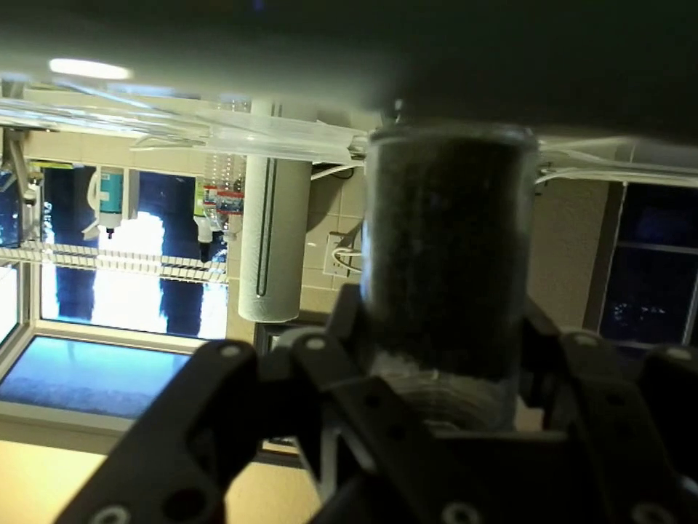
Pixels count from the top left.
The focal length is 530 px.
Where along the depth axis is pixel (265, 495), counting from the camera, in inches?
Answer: I'd say 66.3 in.
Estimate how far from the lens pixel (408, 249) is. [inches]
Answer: Maybe 5.1 in.
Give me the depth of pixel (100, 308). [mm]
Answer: Close to 2125 mm.
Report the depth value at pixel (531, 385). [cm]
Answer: Close to 15.2 cm.
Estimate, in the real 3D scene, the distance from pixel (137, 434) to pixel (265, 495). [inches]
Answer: About 69.2 in apart.
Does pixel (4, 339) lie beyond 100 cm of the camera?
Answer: Yes.
